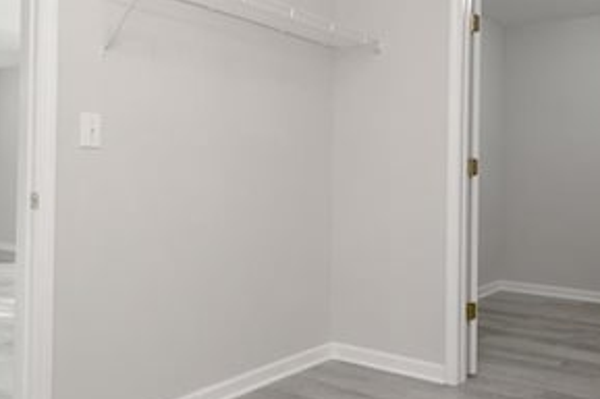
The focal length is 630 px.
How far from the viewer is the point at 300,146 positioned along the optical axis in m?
3.32

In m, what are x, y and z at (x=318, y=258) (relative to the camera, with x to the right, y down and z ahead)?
(0.11, 0.32, 3.49)

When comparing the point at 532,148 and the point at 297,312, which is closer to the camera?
the point at 297,312

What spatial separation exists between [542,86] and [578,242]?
1.41 m

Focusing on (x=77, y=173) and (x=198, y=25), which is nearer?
(x=77, y=173)

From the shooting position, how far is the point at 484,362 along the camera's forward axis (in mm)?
3495

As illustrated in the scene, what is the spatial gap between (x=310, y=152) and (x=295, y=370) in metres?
1.15

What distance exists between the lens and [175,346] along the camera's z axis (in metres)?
2.68

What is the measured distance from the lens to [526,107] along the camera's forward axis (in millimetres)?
5645

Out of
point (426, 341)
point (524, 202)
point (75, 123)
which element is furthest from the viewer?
point (524, 202)

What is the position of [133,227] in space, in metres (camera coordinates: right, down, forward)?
(-0.64, 0.11, 2.48)

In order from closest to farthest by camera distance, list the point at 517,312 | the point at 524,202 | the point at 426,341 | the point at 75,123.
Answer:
the point at 75,123 < the point at 426,341 < the point at 517,312 < the point at 524,202

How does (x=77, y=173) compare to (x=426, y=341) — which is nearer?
(x=77, y=173)

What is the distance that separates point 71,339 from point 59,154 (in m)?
0.65

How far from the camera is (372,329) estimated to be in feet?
11.2

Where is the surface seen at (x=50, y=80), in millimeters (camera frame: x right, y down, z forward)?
(-842, -408, 2154)

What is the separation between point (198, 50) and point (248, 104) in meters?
0.39

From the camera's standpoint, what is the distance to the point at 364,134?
11.2ft

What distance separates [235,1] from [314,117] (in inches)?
33.2

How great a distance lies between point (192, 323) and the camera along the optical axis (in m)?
2.76

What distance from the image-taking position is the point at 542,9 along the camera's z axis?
5075 mm

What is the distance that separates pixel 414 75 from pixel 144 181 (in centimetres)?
151

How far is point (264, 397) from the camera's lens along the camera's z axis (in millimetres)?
2934
